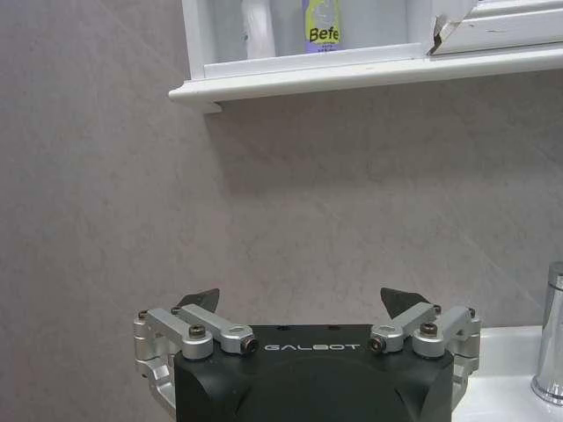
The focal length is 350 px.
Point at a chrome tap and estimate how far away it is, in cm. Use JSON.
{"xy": [551, 352], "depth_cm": 46.8}
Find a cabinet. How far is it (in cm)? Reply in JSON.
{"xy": [369, 75], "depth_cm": 38.1}
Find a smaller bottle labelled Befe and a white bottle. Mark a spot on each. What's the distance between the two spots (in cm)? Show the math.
Smaller bottle labelled Befe: at (324, 25), depth ~ 41.9 cm
White bottle: at (256, 25), depth ~ 43.0 cm
Offset across the image ~ 8.3 cm
Depth offset = 43.0 - 41.9 = 1.1 cm
Straight-line distance = sqrt(offset across the image**2 + depth offset**2) = sqrt(8.3**2 + 1.1**2) = 8.4 cm
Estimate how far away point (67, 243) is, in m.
0.572
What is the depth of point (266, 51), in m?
0.434
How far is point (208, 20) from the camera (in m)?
0.446
